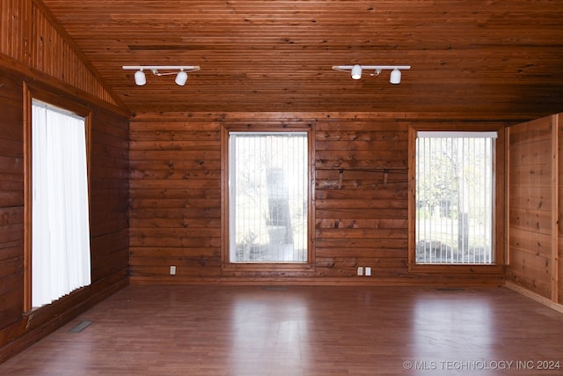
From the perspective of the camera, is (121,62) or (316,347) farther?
(121,62)

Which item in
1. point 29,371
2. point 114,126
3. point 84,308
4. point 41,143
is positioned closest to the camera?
point 29,371

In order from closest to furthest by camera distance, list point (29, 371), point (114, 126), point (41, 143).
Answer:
point (29, 371), point (41, 143), point (114, 126)

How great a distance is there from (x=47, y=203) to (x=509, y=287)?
220 inches

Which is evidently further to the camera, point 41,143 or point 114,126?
point 114,126

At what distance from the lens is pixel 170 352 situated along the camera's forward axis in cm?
347

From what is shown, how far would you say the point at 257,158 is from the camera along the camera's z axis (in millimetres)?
5902

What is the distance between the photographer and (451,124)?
5758mm

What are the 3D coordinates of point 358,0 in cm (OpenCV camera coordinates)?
(68, -166, 376)

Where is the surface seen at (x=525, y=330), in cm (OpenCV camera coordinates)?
(229, 134, 398)

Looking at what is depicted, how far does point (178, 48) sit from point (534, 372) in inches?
168

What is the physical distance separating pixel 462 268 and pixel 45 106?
5296 mm

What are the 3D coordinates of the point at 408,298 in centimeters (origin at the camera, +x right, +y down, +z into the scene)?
(154, 133, 514)

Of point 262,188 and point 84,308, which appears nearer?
point 84,308

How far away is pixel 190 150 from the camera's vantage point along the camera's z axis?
589 cm

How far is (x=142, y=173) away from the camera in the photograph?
591cm

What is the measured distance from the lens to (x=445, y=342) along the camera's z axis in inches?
145

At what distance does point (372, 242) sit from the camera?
5.82 meters

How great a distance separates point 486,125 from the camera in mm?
5754

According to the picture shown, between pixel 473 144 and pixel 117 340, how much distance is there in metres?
4.96

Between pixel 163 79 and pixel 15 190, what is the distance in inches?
88.3

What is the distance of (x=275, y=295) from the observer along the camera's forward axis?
17.3 feet

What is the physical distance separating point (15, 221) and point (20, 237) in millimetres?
150
